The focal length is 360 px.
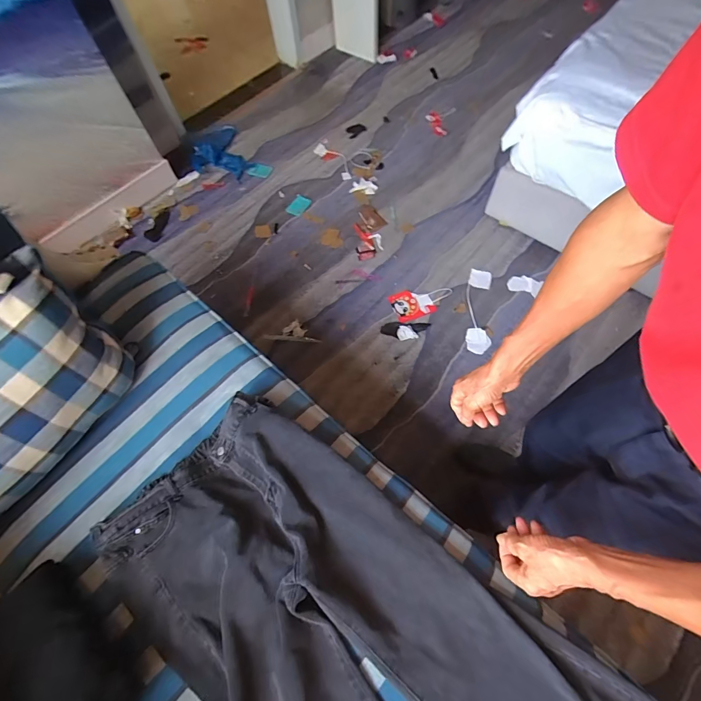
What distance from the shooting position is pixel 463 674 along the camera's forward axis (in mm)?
566

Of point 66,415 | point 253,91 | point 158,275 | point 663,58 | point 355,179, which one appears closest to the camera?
point 66,415

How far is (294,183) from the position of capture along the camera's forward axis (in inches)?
66.31

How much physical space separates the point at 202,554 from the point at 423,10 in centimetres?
267.3

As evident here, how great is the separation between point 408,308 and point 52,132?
1.277 m

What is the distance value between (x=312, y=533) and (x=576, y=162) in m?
1.224

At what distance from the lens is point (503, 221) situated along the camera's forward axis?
1.452 metres

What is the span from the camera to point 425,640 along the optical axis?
1.920 feet

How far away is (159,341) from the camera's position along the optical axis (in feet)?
2.835

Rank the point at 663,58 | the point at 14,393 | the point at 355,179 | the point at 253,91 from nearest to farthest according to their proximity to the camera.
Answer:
the point at 14,393
the point at 663,58
the point at 355,179
the point at 253,91

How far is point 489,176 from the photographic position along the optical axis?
1.586 metres

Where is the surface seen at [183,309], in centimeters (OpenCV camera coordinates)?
(-41.9, -10.2, 90.4)

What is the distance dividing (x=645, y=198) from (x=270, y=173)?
1693mm

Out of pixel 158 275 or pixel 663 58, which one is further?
pixel 663 58

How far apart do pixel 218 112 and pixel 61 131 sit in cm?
88.0

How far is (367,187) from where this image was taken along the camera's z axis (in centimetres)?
162.9

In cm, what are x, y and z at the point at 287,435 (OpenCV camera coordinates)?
(-12.3, 16.7, 70.3)

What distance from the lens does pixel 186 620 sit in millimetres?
609

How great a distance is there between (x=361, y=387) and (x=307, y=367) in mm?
200

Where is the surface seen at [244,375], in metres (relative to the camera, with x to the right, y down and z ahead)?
(-0.244, 0.057, 0.828)

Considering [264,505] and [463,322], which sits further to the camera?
[463,322]

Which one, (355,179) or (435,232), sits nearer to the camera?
(435,232)

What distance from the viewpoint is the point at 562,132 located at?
102.3cm
